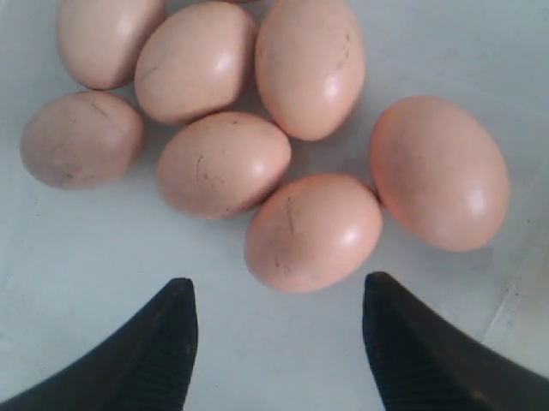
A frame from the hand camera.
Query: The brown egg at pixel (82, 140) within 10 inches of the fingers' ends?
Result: yes
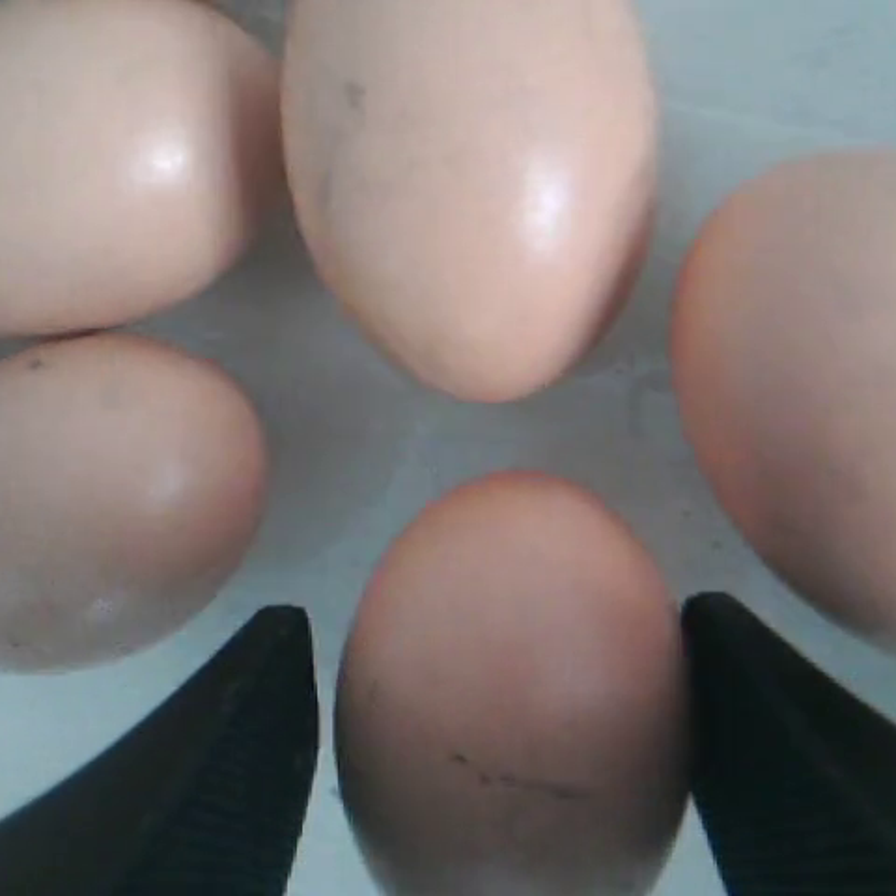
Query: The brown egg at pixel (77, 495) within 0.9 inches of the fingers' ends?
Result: no
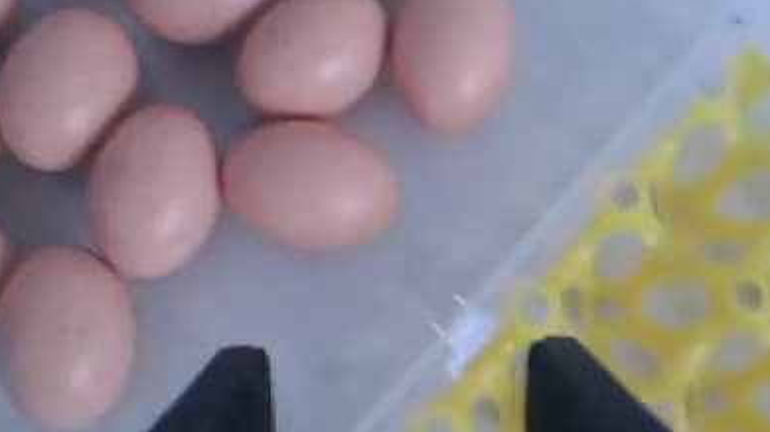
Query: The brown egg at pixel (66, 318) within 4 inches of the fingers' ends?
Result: no
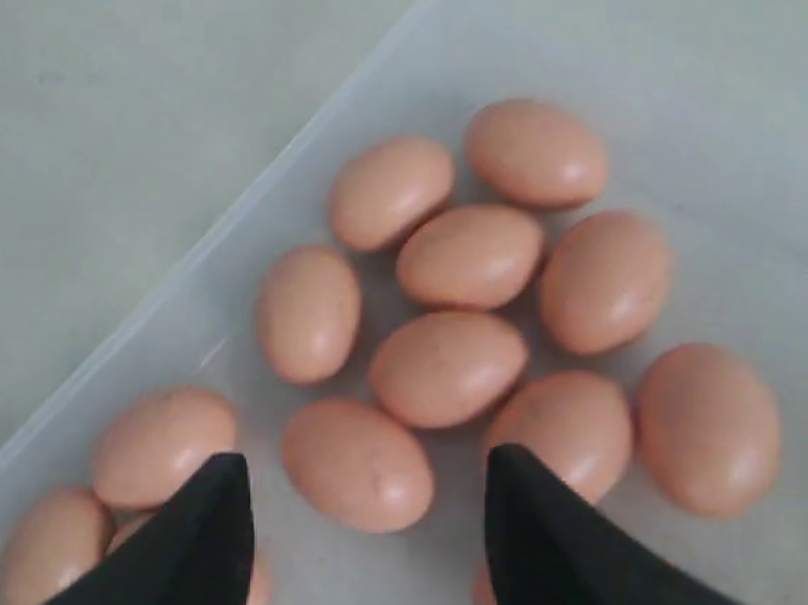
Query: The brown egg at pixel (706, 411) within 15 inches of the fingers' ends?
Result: yes
